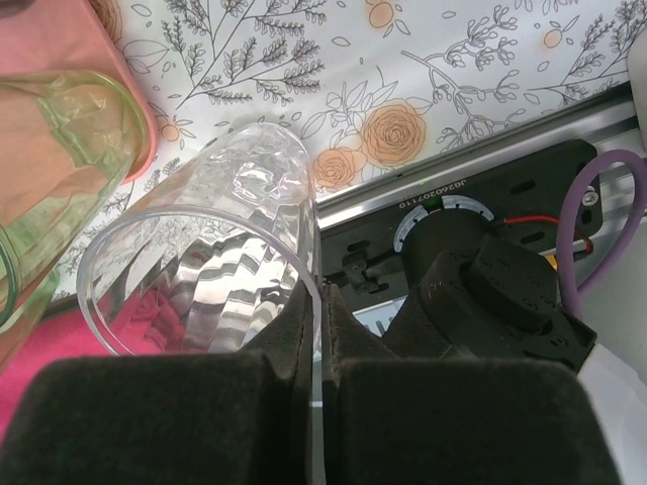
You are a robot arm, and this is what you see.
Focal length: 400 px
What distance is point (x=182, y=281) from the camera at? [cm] Around 17.6 cm.
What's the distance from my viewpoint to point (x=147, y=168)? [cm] Around 23.9 cm.
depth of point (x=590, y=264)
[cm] Around 29.0 cm.
